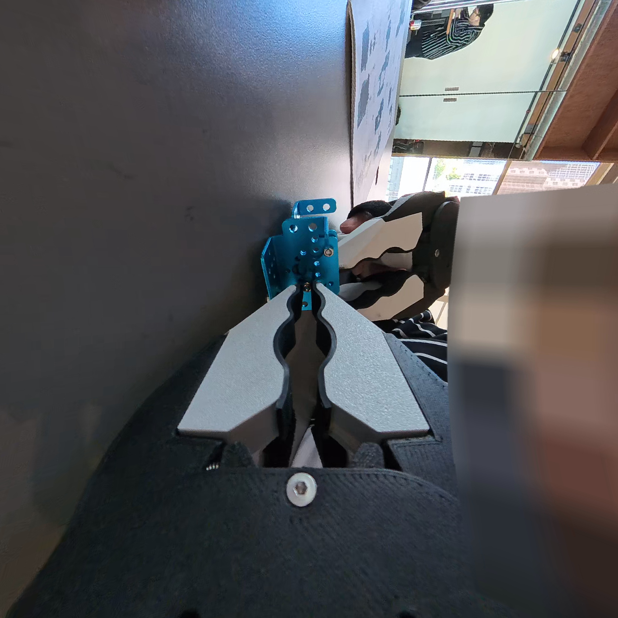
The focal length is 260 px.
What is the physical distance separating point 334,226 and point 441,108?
11.058 feet

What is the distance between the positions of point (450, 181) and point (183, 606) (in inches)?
153.31

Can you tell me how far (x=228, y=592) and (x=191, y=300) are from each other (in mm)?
79

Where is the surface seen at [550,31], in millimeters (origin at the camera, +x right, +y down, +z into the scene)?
(2001, -2305, 2150)

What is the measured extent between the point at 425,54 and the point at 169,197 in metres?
3.723

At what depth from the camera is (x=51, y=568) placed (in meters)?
0.044

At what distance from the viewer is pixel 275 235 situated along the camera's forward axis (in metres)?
0.146

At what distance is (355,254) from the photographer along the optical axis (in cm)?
16.5

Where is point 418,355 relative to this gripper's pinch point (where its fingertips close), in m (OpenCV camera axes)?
(0.147, 0.077, 0.192)

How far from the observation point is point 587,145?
7.353 feet

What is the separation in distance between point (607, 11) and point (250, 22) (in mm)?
3091

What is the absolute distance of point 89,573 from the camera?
4.1 centimetres

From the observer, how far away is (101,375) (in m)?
0.071

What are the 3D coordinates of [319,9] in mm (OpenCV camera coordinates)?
(6, -160, 139)

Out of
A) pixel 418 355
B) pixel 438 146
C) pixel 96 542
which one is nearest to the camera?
pixel 96 542

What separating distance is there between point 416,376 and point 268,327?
54 millimetres

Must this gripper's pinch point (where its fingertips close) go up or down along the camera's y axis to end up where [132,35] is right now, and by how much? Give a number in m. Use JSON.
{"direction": "up", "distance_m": 0.050}

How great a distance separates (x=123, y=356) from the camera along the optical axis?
7.5cm

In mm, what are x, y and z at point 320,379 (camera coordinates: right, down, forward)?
(3, 21, 79)

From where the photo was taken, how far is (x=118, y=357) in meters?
0.074

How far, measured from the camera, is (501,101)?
2434mm

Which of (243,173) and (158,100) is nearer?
(158,100)

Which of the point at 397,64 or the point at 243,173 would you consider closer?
the point at 243,173

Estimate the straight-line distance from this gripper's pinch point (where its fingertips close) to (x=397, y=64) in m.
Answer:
0.453

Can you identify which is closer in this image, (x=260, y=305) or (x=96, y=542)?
(x=96, y=542)

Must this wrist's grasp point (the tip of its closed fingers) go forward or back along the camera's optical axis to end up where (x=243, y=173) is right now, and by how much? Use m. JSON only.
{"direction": "back", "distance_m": 0.044}

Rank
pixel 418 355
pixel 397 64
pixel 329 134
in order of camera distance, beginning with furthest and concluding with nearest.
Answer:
pixel 397 64 > pixel 418 355 > pixel 329 134
